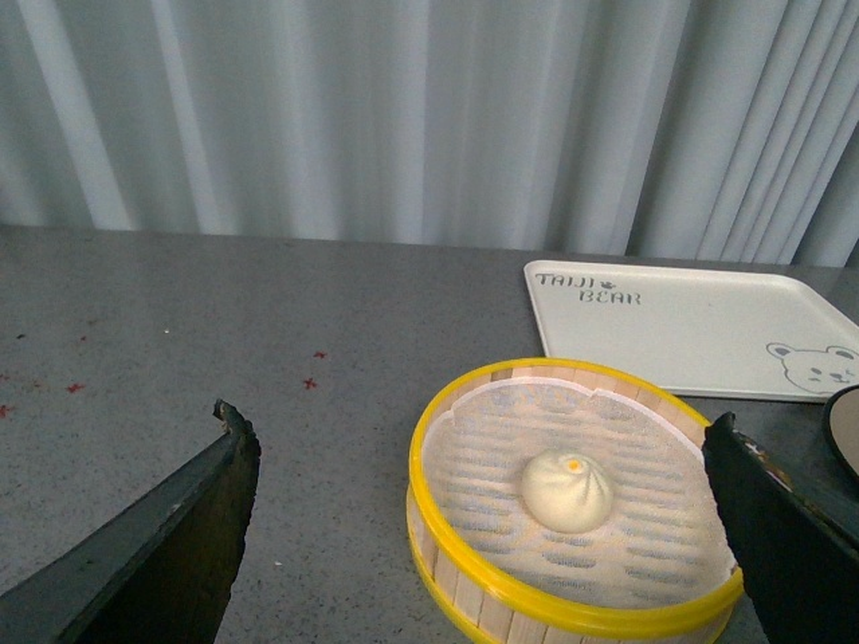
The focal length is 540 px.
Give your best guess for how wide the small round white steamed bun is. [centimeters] 5.8 cm or so.
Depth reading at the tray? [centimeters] It's about 60.9 cm away.
